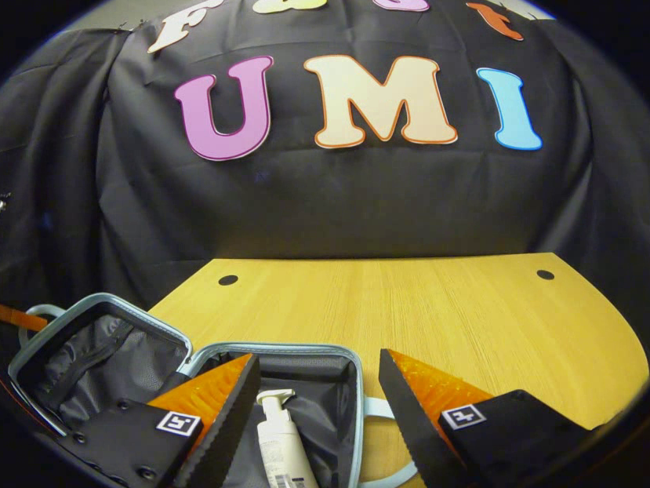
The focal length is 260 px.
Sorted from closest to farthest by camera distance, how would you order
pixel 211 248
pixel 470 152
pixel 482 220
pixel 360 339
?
pixel 360 339 → pixel 470 152 → pixel 482 220 → pixel 211 248

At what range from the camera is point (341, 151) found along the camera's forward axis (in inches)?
22.49

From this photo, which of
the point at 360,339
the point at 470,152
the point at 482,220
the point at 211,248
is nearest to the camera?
the point at 360,339

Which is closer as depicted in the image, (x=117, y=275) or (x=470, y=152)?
(x=470, y=152)

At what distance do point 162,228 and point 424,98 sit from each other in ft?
2.891

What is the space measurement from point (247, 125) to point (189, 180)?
241mm

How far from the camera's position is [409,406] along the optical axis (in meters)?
0.087

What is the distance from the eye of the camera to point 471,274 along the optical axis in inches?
22.03

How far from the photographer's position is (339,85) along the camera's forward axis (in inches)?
19.71

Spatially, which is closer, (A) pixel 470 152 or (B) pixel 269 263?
(A) pixel 470 152

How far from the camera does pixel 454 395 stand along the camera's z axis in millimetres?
81

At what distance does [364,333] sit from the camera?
40.3 centimetres

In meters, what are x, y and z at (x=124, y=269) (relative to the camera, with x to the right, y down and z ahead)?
(-0.752, 0.102, 0.711)

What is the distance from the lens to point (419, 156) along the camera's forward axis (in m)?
0.561

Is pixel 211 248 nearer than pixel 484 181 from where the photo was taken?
No

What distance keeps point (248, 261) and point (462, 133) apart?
0.737m

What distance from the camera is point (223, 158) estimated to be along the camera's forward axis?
58.3cm

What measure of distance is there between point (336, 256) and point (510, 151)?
625 millimetres

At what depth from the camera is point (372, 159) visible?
0.577m

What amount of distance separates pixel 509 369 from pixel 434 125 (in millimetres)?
621

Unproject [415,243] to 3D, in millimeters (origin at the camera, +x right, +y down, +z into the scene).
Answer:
(248, -2, 657)

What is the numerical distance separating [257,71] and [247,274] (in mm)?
624

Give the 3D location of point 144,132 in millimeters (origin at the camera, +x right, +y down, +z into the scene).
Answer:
(-557, -404, 552)
